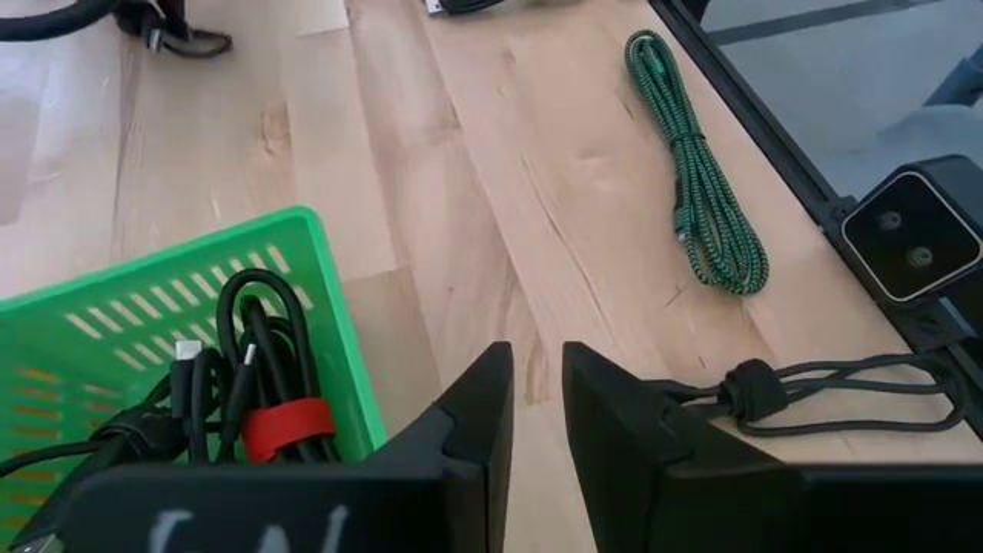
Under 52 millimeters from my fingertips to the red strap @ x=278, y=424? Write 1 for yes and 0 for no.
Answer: 0
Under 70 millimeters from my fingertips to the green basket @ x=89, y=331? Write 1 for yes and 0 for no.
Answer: 0
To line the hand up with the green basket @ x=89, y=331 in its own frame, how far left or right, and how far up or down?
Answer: 154 millimeters left, 21 millimeters down
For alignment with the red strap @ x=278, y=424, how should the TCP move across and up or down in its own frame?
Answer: 82 millimeters left, 45 millimeters down
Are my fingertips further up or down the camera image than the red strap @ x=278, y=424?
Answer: up
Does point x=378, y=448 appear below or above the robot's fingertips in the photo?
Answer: below
